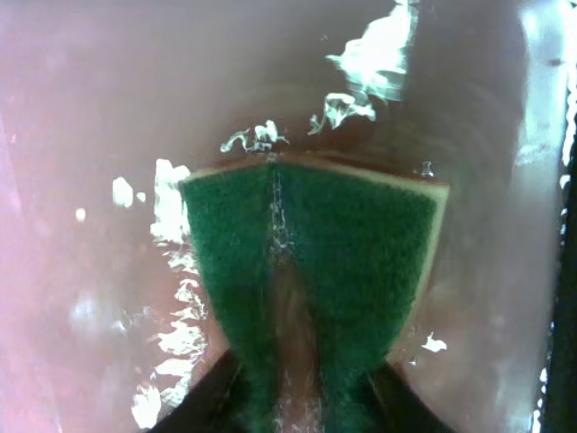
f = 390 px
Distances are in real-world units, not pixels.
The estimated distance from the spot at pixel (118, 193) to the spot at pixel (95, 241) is 0.016 meters.
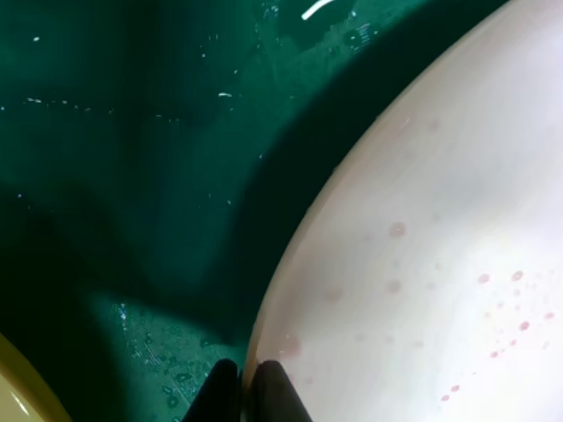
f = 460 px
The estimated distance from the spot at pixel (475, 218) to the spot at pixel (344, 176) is 0.030 meters.
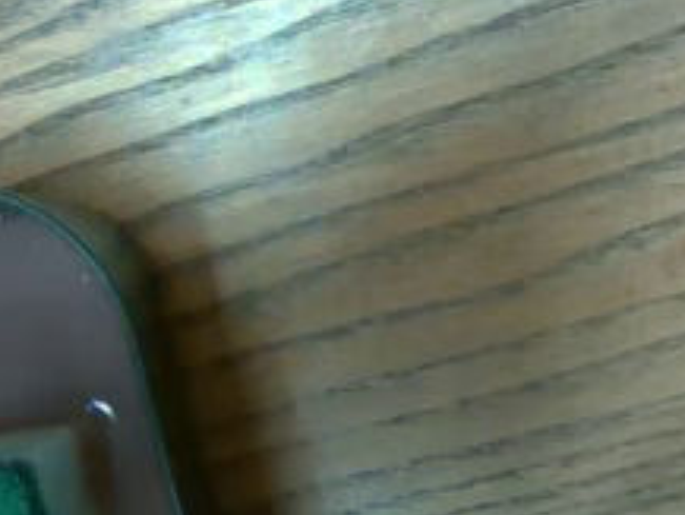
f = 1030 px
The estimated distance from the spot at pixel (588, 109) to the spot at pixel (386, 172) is 0.034 meters.
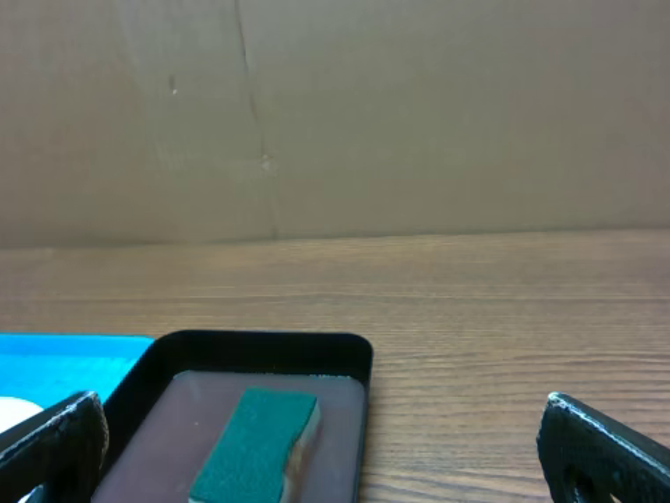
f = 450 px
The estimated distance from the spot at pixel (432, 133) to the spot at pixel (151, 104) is 0.363 meters.
